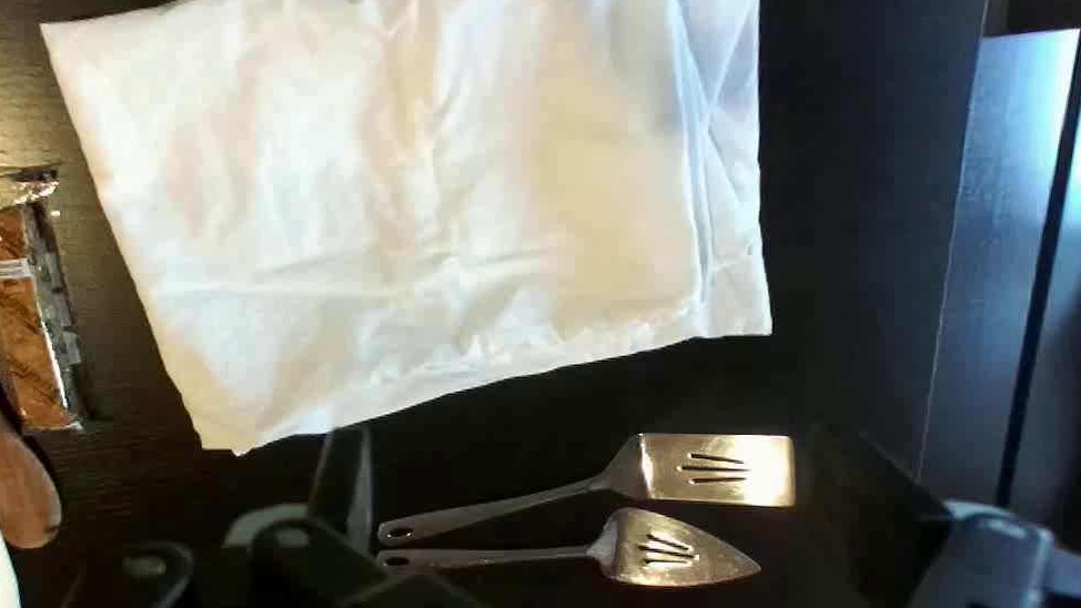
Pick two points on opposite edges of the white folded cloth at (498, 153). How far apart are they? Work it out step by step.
True size ~ 38.0 cm
Edges: (116, 241), (757, 95)
Apparent size = sqrt((757 - 116)**2 + (241 - 95)**2) = 657 px
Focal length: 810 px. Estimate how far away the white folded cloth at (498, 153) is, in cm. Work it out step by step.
Depth = focal length * true size / apparent size = 810 * 38.0 / 657 = 46.8 cm
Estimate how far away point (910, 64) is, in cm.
49.2
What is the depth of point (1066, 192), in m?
1.078
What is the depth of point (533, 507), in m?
0.569
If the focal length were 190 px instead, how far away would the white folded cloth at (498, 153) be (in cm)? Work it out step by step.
Depth = focal length * true size / apparent size = 190 * 38.0 / 657 = 11.0 cm
